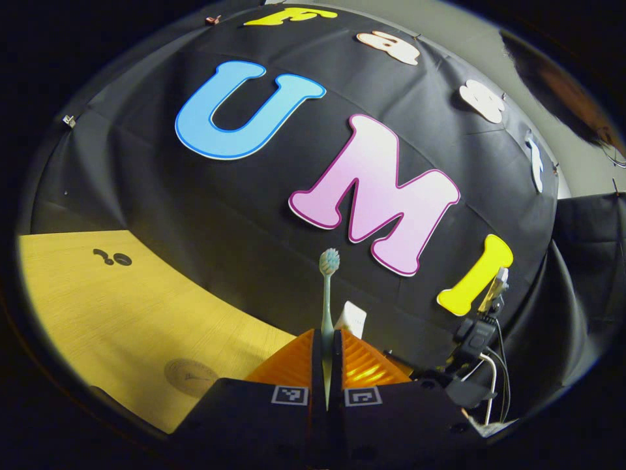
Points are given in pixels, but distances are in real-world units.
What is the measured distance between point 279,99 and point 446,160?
1.446ft

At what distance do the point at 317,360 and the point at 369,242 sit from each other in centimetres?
37.9

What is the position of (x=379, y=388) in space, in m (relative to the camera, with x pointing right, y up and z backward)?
(0.026, -0.071, -0.060)

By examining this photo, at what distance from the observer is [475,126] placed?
40.8 centimetres

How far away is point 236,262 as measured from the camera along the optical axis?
0.463 m

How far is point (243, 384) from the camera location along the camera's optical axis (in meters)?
0.062

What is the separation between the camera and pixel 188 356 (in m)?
0.260

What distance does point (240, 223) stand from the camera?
0.436 m

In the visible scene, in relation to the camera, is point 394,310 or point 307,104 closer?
point 307,104

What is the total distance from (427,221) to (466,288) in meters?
0.286

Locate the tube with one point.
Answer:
(351, 318)

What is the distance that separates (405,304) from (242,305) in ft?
1.423

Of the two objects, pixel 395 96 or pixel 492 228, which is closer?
pixel 395 96

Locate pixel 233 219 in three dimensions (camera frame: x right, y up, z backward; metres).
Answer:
(-0.174, 0.038, -0.435)

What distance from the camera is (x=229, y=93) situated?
0.358m

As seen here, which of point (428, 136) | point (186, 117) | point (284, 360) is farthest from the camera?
point (428, 136)

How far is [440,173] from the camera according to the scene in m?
0.429

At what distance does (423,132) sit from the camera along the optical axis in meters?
0.413
